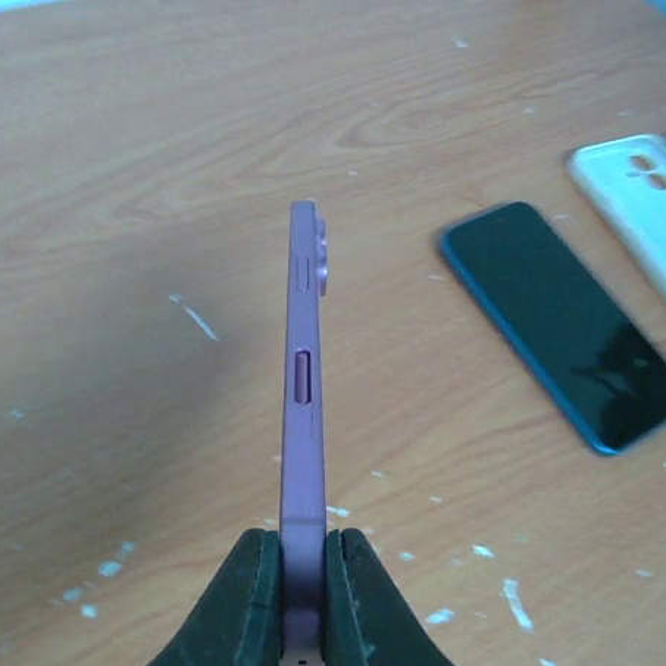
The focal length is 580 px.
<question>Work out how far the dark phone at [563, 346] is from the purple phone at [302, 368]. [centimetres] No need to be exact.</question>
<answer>Approx. 24 cm.</answer>
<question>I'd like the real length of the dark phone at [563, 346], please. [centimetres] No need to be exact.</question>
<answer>Approx. 15 cm.</answer>
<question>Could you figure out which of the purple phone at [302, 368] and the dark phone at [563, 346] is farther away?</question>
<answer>The dark phone.</answer>
